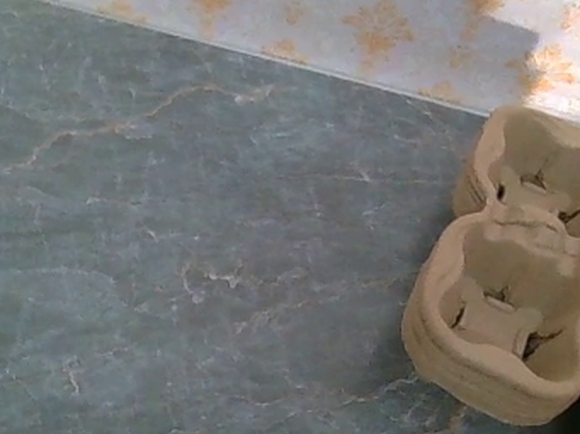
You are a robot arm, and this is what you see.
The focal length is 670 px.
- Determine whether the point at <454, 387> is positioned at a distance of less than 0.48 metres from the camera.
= Yes
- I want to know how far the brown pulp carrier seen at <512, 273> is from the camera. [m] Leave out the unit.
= 0.396
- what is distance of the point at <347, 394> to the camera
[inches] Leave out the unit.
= 15.6
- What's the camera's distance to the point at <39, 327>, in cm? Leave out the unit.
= 39.2
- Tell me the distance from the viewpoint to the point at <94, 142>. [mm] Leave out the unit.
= 480
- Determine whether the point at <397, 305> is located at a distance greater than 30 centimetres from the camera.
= Yes
